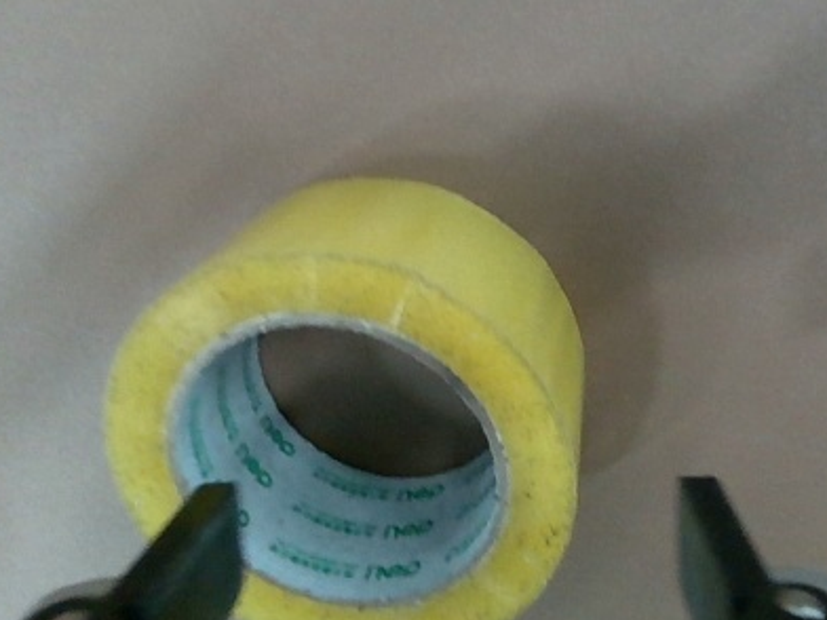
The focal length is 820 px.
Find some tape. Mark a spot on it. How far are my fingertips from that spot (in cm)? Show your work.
Where the fingertips would meet: at (463, 498), depth ≈ 16.4 cm
Tape: at (374, 562), depth ≈ 18.7 cm
Ahead = object depth - fingertip depth = 18.7 - 16.4 = 2.3 cm
Right of the fingertips ≈ -2.2 cm
Down from the fingertips ≈ 2.3 cm
Straight-line distance = √(ahead² + right² + down²) = √(2.3² + (-2.2)² + 2.3²) = 3.9 cm
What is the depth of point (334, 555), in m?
0.188
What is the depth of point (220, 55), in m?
0.201
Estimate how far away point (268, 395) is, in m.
0.219
